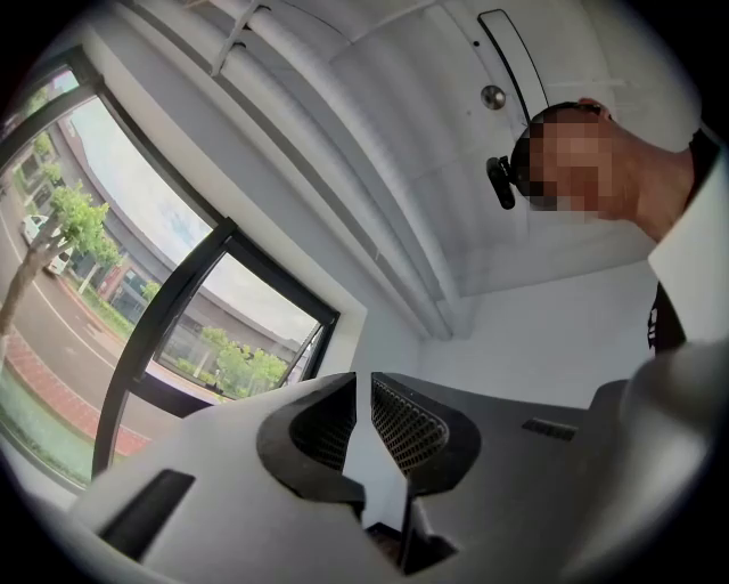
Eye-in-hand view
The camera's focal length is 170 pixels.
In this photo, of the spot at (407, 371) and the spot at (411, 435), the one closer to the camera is the spot at (411, 435).
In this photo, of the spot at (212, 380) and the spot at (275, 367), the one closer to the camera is the spot at (212, 380).
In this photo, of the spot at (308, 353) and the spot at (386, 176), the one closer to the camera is the spot at (386, 176).
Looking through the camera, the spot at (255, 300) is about 984 mm away.
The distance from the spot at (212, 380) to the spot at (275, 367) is 425 mm.
